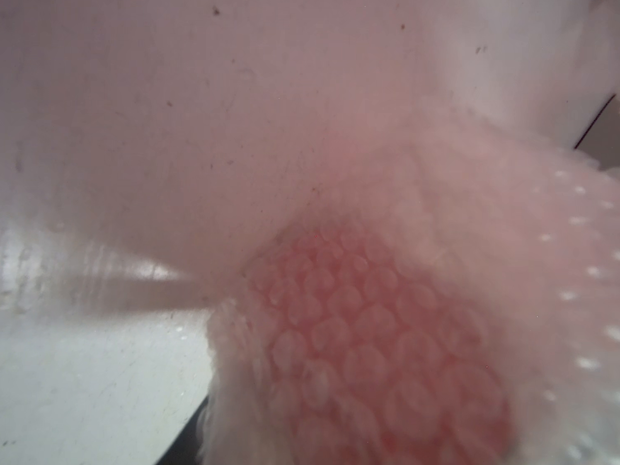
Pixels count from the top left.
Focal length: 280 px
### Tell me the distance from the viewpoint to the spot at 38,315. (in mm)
77 millimeters.

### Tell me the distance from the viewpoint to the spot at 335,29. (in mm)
86 millimeters.

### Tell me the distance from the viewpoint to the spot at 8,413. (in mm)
83 millimeters.

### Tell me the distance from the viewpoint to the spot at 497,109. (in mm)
155 millimeters.

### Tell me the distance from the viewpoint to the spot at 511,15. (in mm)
129 millimeters.

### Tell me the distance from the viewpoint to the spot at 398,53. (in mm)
102 millimeters.

